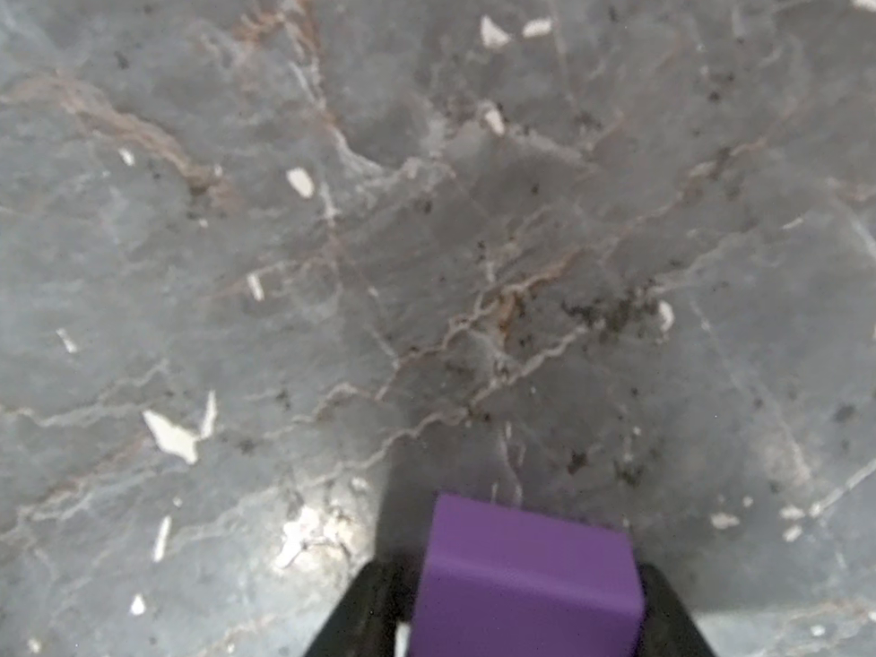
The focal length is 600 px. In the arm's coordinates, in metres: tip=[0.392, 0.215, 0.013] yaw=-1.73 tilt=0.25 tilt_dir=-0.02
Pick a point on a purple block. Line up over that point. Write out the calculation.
Purple block: at (516, 630)
Where the gripper would land: (504, 590)
Offset right in the picture: about 0.003 m
Offset up in the picture: about 0.007 m, ignoring height (the point only appears below the landing spot because of the viewpoint)
Picture right, in the arm's axes = (cos(yaw), sin(yaw)) = (cos(-1.73), sin(-1.73)) = (-0.159, -0.987)
Picture up, in the arm's axes = (-sin(yaw), cos(yaw)) = (0.987, -0.159)
Move = offset right * picture right + offset up * picture up = 0.003 * (-0.159, -0.987) + 0.007 * (0.987, -0.159) = (0.006, -0.004) m
Target = tip + move = (0.392, 0.215) + (0.006, -0.004) = (0.398, 0.211) m
Distance to move = sqrt(0.006^2 + (-0.004)^2) = 0.007 m
Lined up before the move (within 0.02 m)? 0.007 < 0.02, so yes
